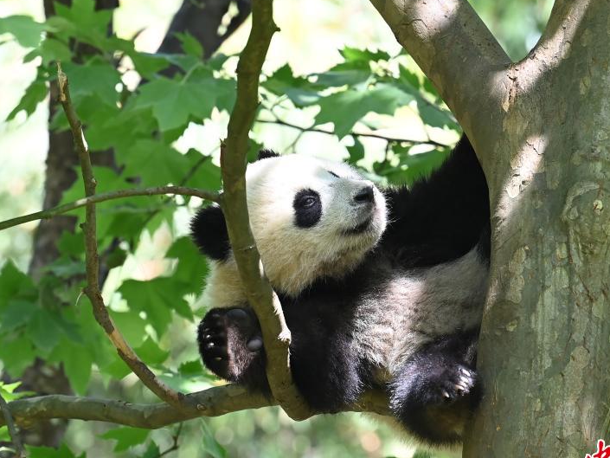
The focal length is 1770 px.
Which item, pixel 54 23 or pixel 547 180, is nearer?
pixel 547 180

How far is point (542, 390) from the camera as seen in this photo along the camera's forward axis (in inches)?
145

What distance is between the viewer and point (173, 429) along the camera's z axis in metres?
7.48

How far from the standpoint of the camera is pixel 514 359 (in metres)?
3.80

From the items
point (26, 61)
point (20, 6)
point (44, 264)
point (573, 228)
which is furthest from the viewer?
point (20, 6)

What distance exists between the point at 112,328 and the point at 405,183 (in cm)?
347

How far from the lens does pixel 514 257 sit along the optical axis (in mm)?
3956

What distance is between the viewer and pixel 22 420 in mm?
5384

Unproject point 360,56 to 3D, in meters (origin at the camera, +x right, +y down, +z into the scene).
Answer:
(0.23, -0.72, 7.43)

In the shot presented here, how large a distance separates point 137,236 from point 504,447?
4093 mm

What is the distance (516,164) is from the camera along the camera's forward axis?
4.10 meters

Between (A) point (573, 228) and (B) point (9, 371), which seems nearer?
(A) point (573, 228)

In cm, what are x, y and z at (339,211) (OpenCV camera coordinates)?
(12, -6, 596)

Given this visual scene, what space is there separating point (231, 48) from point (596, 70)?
530 inches

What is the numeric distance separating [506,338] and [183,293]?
150 inches

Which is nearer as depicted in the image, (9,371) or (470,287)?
(470,287)

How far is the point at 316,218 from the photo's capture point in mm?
6106

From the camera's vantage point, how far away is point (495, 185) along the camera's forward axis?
13.7 ft

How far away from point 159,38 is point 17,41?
13.4m

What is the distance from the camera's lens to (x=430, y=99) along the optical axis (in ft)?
27.7

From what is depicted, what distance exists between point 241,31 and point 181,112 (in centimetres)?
1232

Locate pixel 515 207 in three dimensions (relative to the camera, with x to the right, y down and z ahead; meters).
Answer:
(0.48, -0.05, 4.04)

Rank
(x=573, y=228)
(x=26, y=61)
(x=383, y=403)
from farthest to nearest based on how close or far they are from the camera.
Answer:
(x=26, y=61) → (x=383, y=403) → (x=573, y=228)
